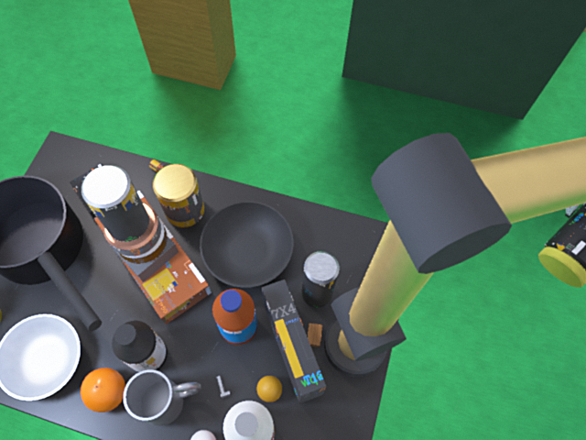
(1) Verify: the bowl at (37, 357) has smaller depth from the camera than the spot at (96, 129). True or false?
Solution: true
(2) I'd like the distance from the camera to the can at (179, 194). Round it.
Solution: Depth: 35 inches.
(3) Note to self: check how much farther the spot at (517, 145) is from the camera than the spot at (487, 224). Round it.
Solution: The gap is 72 inches.
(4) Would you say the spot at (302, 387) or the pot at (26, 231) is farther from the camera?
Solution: Looks like the pot at (26, 231).
